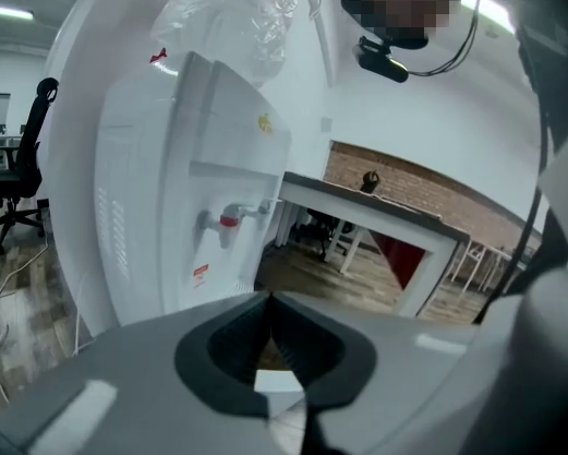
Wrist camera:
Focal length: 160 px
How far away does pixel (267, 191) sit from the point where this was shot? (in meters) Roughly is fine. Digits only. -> 0.35
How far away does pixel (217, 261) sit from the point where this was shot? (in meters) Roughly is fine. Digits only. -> 0.28
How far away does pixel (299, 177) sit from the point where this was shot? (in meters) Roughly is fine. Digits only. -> 0.39
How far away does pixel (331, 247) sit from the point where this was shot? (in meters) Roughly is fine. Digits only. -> 1.57
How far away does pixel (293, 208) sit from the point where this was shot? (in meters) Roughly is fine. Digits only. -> 1.65
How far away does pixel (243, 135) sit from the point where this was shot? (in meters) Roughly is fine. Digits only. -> 0.18
